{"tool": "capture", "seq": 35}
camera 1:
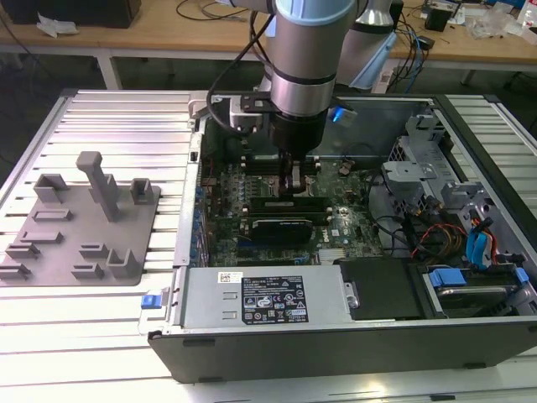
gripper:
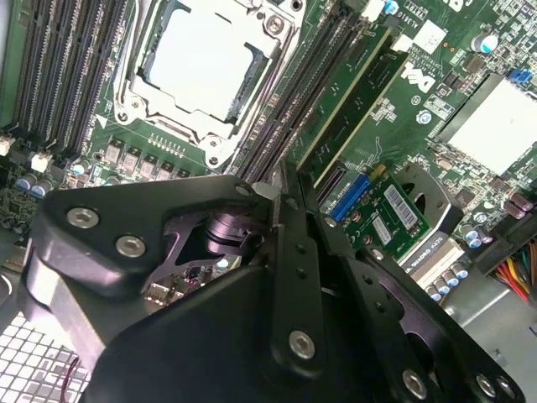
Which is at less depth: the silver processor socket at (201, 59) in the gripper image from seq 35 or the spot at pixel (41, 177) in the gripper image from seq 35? the silver processor socket at (201, 59) in the gripper image from seq 35
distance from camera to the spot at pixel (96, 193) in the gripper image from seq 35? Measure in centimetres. approx. 8.2 centimeters
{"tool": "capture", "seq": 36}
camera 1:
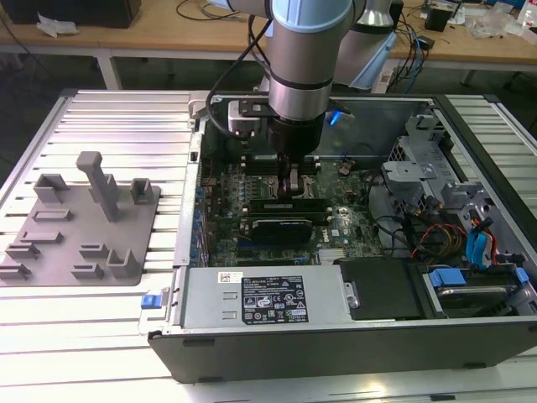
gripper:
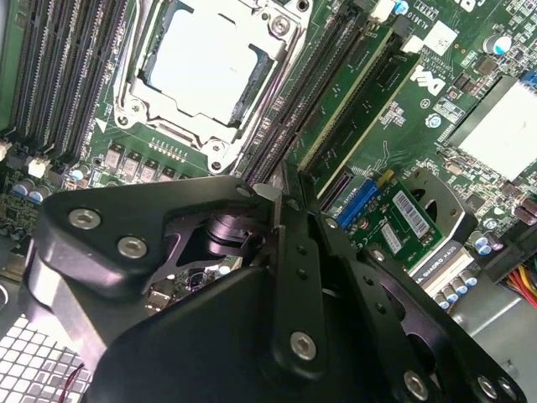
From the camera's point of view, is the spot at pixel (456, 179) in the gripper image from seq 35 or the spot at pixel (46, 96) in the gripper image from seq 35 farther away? the spot at pixel (456, 179) in the gripper image from seq 35
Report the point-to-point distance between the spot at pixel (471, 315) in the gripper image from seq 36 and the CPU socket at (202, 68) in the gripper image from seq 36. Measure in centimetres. approx. 24.7 centimeters
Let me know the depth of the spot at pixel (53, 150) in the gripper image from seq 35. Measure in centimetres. approx. 18.7 centimeters
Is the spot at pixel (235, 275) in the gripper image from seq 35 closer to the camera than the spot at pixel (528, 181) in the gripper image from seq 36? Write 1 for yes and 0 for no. 1
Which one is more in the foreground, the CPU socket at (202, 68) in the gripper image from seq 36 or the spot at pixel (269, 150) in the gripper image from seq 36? the CPU socket at (202, 68) in the gripper image from seq 36
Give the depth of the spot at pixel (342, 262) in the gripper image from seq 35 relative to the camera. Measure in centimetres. approx. 10.3 centimeters
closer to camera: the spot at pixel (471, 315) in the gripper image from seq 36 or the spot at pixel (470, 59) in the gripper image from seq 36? the spot at pixel (470, 59) in the gripper image from seq 36
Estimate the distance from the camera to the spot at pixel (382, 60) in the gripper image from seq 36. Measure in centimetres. approx. 16.4 centimeters
